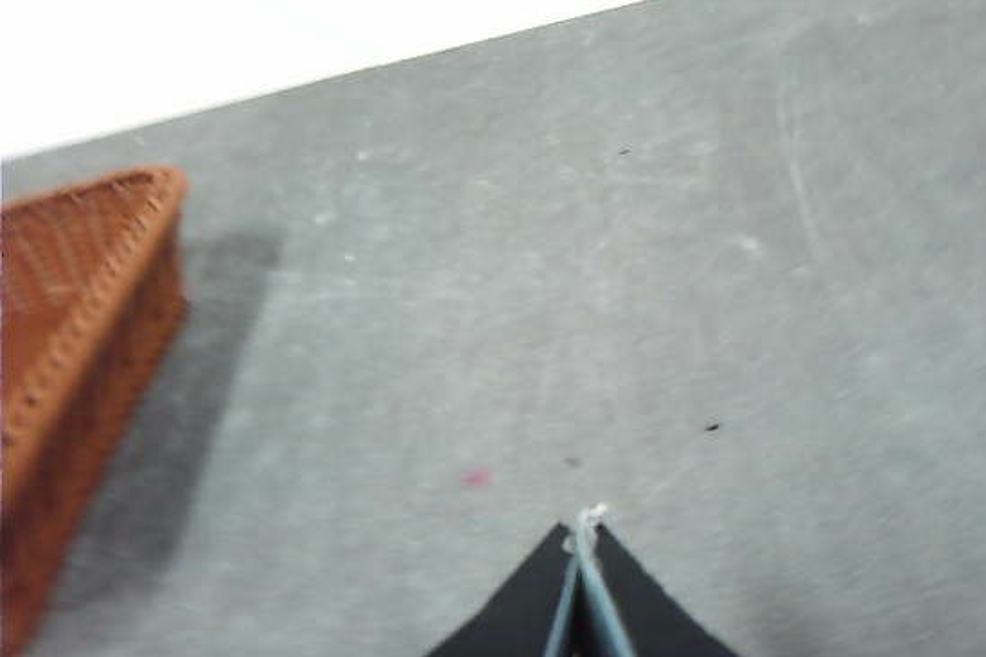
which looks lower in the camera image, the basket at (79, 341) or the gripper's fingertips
the gripper's fingertips
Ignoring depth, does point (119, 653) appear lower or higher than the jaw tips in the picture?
lower
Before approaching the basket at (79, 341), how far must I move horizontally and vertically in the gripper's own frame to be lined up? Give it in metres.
0.192 m to the left, 0.024 m down
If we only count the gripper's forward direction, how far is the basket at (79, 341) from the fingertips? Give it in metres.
about 0.178 m
